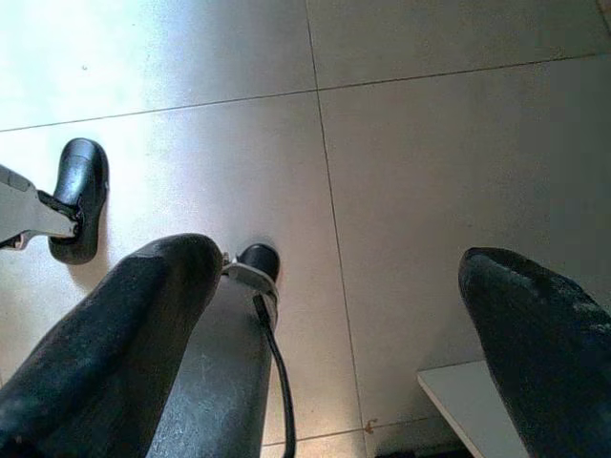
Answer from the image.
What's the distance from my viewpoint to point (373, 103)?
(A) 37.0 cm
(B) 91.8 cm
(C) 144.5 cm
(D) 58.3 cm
(D) 58.3 cm
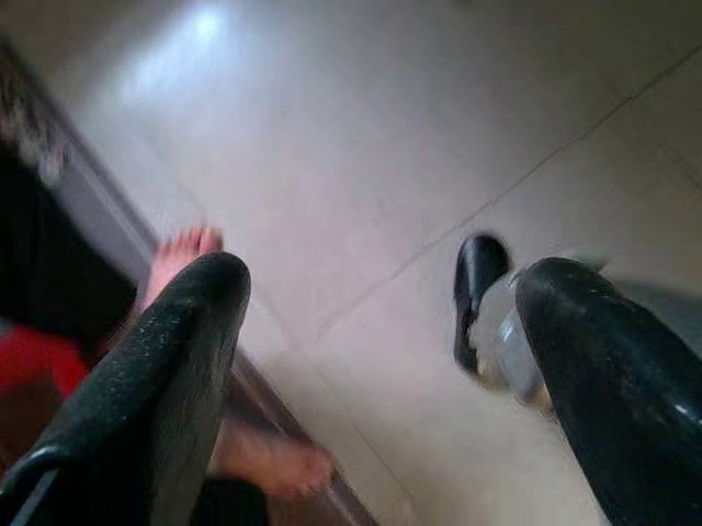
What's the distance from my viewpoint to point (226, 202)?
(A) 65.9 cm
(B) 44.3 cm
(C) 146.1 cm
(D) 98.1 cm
(A) 65.9 cm
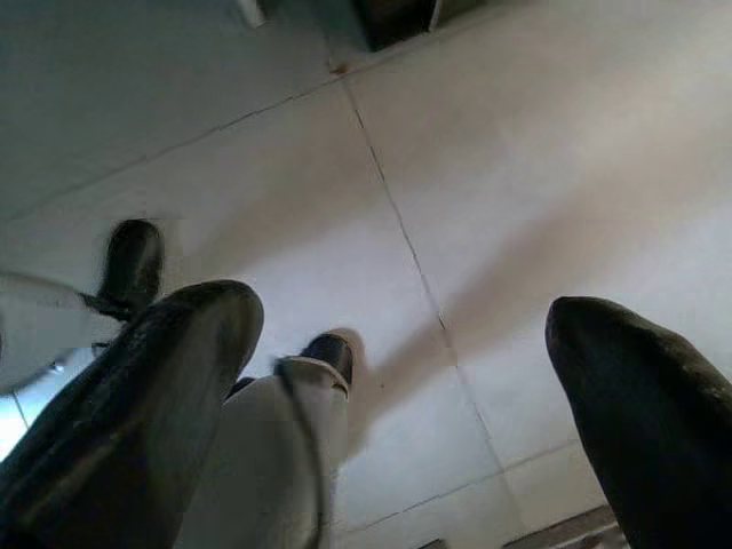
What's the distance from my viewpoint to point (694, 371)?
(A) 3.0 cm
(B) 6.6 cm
(B) 6.6 cm
